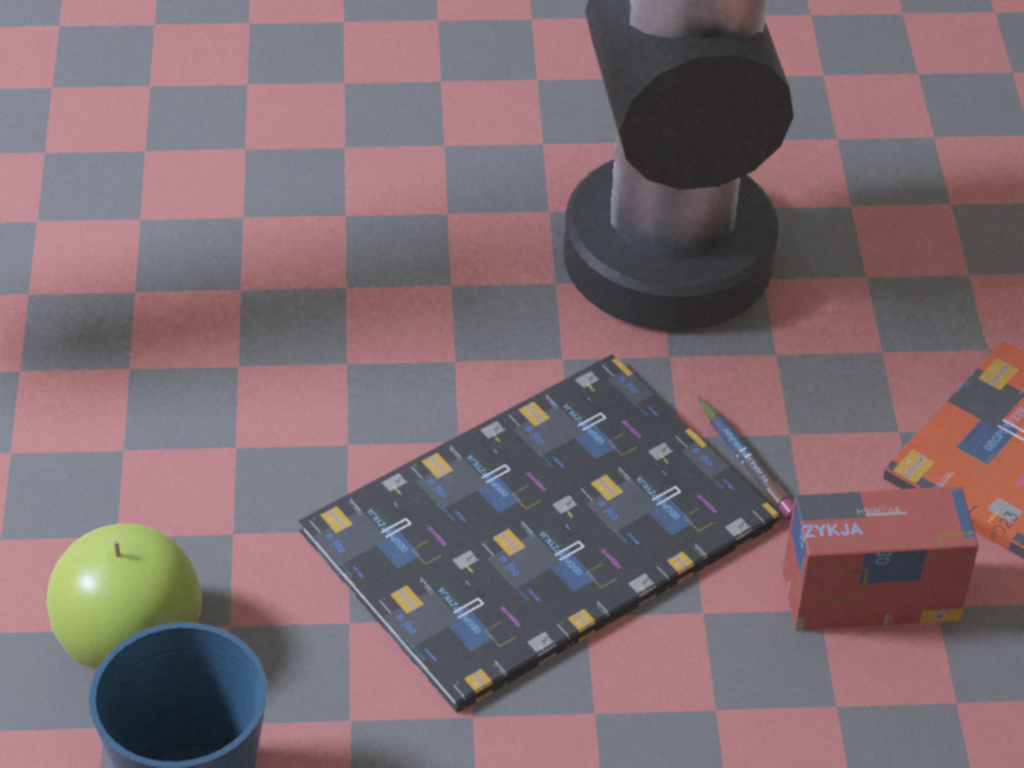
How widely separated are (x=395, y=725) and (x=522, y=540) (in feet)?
0.414

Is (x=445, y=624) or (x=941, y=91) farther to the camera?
(x=941, y=91)

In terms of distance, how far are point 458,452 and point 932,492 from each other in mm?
251

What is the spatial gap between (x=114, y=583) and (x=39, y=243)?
31.8 cm

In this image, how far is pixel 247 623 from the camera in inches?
48.85

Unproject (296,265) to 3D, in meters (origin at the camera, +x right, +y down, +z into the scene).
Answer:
(-0.124, -0.068, 1.416)

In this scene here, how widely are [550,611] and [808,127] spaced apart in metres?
0.414

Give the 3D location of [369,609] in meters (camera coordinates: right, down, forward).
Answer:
(-0.072, 0.114, 1.247)

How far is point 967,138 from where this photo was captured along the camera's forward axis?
1.504 meters

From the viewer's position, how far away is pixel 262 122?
59.02 inches

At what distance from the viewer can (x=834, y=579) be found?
121.7cm

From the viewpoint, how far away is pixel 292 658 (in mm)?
1227

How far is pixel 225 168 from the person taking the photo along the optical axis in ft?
4.824

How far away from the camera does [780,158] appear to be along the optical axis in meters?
1.488

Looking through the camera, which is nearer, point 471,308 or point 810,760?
point 810,760

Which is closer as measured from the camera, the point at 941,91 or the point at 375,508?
the point at 375,508

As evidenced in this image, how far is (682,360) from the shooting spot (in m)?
1.372

